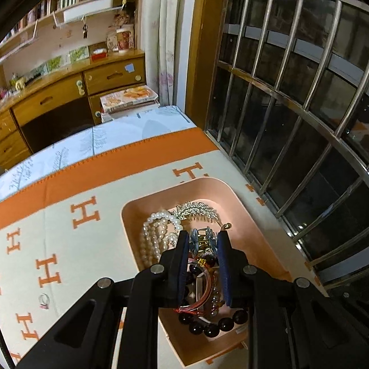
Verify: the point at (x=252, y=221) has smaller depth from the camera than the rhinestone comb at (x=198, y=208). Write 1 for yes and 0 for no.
1

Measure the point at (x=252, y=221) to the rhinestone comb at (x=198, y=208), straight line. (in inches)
They're about 2.8 in apart.

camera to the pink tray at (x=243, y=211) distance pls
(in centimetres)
Close to 18.6 cm.

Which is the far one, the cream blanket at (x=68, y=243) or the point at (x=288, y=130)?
The point at (x=288, y=130) sits farther back.

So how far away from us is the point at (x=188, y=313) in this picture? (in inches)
It's 5.4 in away.

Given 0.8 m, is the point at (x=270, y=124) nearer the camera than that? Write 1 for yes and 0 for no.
1

